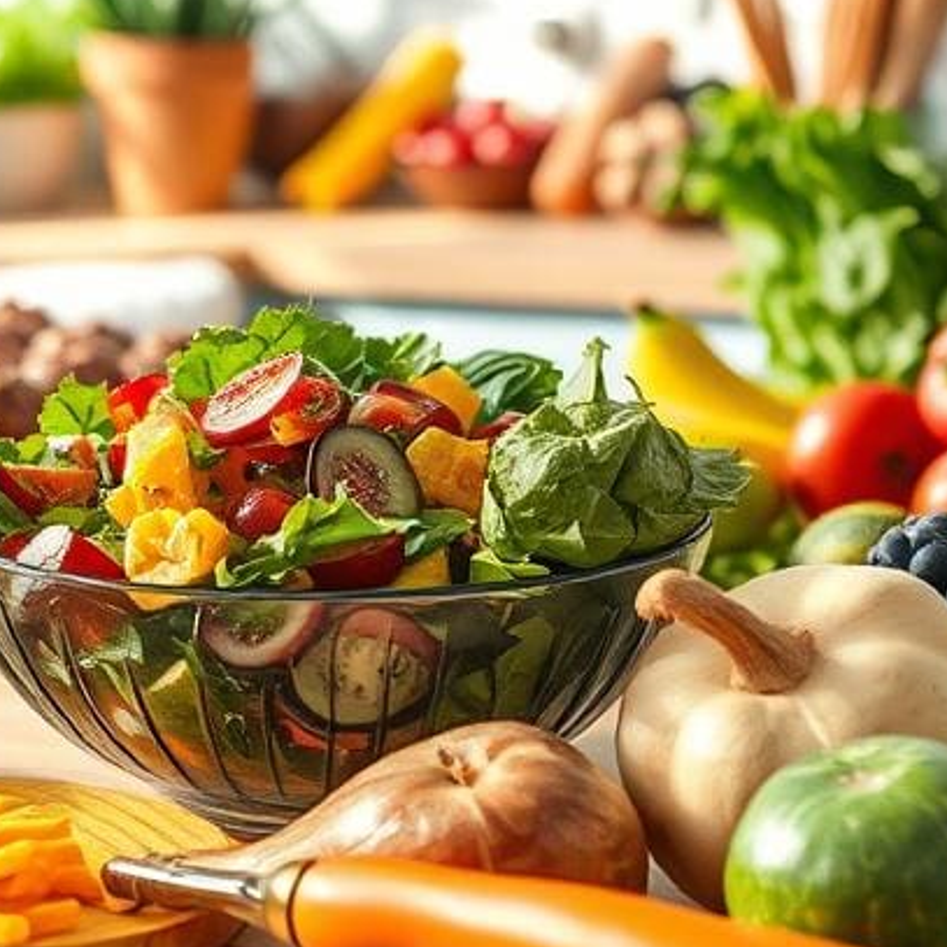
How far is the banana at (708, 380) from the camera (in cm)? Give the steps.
Endpoints: (633, 312), (788, 433)
Physical size ≈ 14.6 cm
Apparent size = sqrt((788 - 633)^2 + (433 - 312)^2) = 197 px
Focal length ≈ 3000 px
Depth = focal length * physical size / apparent size = 3000 * 14.6 / 197 = 222.3 cm
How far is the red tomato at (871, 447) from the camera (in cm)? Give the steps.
Endpoints: (787, 449), (940, 449)
Physical size ≈ 10.4 cm
Apparent size = 940 - 787 = 153 px
Depth = focal length * physical size / apparent size = 3000 * 10.4 / 153 = 203.9 cm
